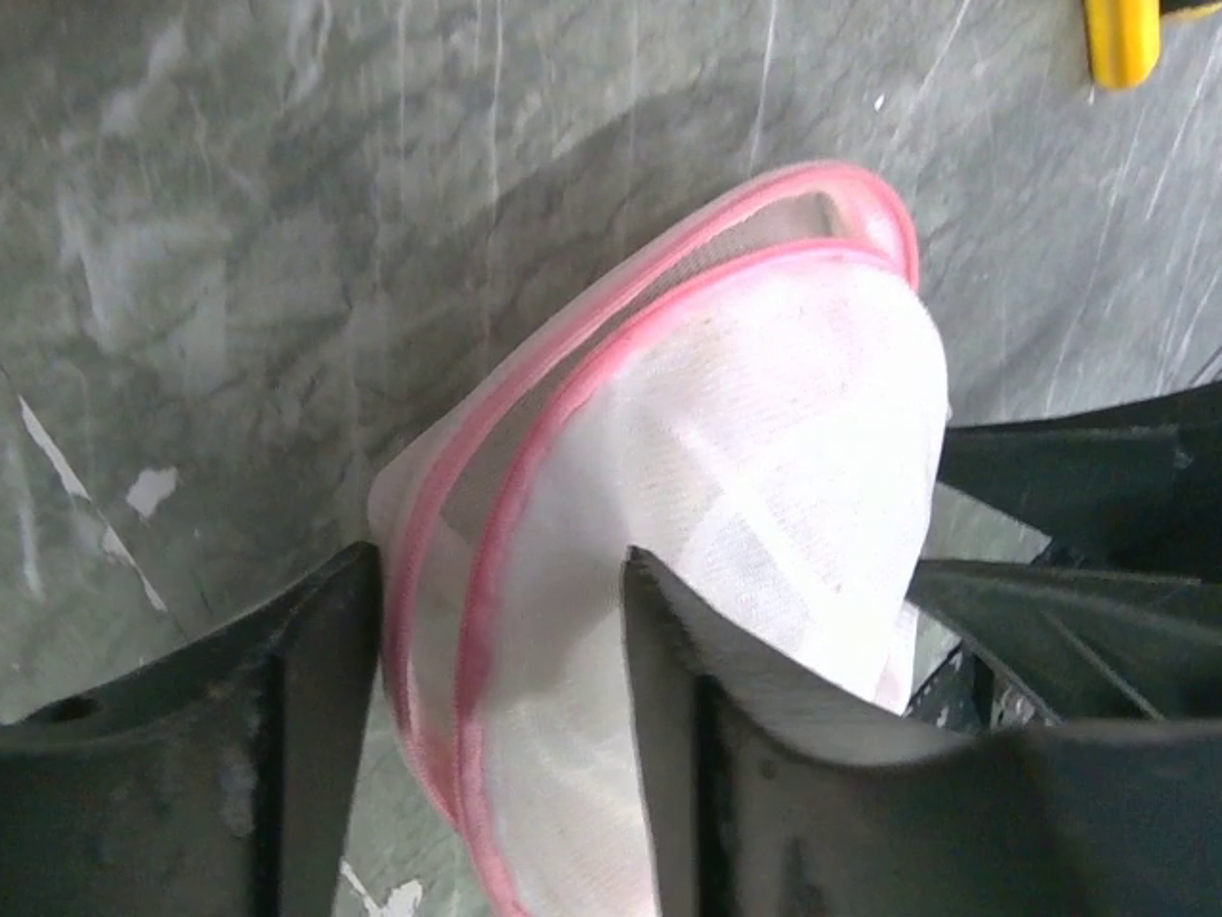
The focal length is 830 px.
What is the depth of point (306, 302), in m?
0.139
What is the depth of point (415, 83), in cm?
13.9
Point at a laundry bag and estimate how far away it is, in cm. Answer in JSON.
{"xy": [707, 421], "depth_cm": 15.0}
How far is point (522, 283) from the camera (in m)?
0.165
